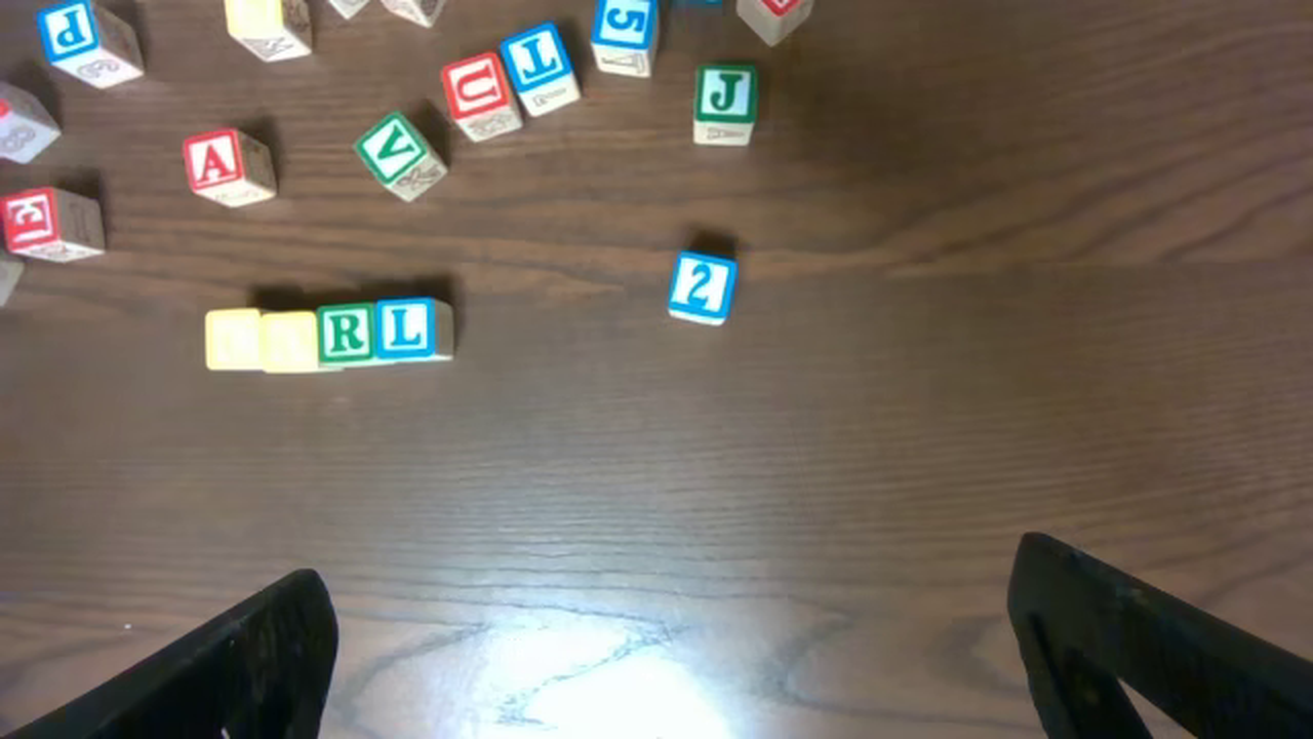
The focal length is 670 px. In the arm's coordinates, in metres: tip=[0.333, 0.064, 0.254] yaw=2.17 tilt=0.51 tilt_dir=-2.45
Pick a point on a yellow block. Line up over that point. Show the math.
Yellow block: pixel (230, 325)
Where the gripper would land: (677, 473)
Offset right in the image ~ -0.230 m
Offset up in the image ~ 0.076 m
Image right, in the arm's axes = (cos(yaw), sin(yaw)) = (cos(2.17), sin(2.17)) = (-0.564, 0.826)
Image up, in the arm's axes = (-sin(yaw), cos(yaw)) = (-0.826, -0.564)
Move = offset right * image right + offset up * image up = -0.230 * (-0.564, 0.826) + 0.076 * (-0.826, -0.564) = (0.067, -0.233) m
Goal = tip + move = (0.333, 0.064) + (0.067, -0.233) = (0.400, -0.169) m
Length of the move = sqrt(0.067**2 + (-0.233)**2) = 0.242 m
Already lined up (within 0.02 m)? 0.242 >= 0.02, so no
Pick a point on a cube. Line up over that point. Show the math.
Cube: pixel (536, 54)
Where the gripper would land: (677, 473)
Offset right in the image ~ -0.071 m
Offset up in the image ~ 0.213 m
Image right, in the arm's axes = (cos(yaw), sin(yaw)) = (cos(2.17), sin(2.17)) = (-0.564, 0.826)
Image up, in the arm's axes = (-sin(yaw), cos(yaw)) = (-0.826, -0.564)
Move = offset right * image right + offset up * image up = -0.071 * (-0.564, 0.826) + 0.213 * (-0.826, -0.564) = (-0.136, -0.179) m
Goal = tip + move = (0.333, 0.064) + (-0.136, -0.179) = (0.197, -0.115) m
Length of the move = sqrt((-0.136)**2 + (-0.179)**2) = 0.225 m
Already lined up (within 0.02 m)? 0.225 >= 0.02, so no
